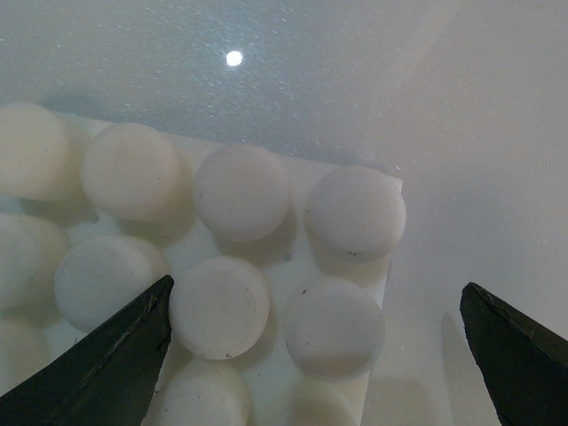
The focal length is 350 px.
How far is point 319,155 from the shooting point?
4.83 inches

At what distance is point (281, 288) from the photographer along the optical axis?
0.359 feet

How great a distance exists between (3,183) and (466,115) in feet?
0.477

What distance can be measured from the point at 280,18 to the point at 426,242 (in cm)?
9.4

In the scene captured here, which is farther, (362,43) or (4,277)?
(362,43)

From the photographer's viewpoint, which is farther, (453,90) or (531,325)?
(453,90)

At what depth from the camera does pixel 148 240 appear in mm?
109

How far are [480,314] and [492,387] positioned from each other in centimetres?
1.7

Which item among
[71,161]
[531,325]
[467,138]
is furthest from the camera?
[467,138]

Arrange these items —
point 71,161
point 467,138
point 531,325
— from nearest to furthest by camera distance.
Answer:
point 531,325
point 71,161
point 467,138

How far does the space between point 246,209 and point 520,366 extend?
0.073 metres

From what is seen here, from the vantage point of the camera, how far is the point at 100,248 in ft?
0.306

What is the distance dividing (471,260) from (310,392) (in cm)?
6.9

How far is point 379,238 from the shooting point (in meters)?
0.091

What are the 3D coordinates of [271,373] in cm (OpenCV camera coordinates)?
(-0.4, 4.8, 10.8)

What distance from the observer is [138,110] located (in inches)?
4.92

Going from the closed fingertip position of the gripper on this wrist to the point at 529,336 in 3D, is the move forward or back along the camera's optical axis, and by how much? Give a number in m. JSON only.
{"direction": "back", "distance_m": 0.024}

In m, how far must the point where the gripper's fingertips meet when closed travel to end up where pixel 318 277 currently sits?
0.009

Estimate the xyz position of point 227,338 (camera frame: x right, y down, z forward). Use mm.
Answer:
(-14, 30, 89)

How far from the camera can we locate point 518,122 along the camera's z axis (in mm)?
123

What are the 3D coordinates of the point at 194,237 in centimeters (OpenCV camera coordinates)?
(-2.8, 0.6, 11.1)

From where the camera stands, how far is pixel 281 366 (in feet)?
0.353

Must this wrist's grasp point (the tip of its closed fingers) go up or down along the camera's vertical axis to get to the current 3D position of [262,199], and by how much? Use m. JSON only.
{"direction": "up", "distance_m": 0.027}

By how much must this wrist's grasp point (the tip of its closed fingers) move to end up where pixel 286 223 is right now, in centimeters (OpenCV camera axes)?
(-0.7, -2.1, 1.1)

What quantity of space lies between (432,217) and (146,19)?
0.405ft

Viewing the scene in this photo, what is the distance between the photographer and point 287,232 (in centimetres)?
11.1
